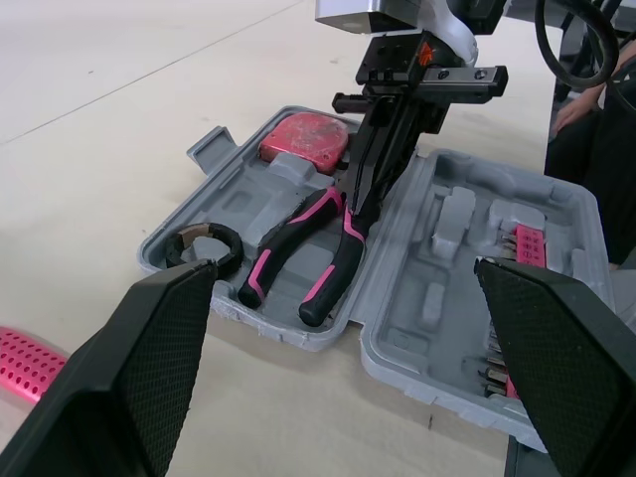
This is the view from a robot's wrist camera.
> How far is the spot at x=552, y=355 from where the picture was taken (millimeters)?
Roughly 71 millimeters.
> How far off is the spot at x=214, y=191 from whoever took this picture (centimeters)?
Roughly 26.0 centimeters.
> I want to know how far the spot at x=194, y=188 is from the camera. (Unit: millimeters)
Roughly 288 millimeters.
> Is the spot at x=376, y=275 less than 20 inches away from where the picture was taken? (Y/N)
Y.
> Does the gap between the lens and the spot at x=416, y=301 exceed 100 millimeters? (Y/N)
Y.
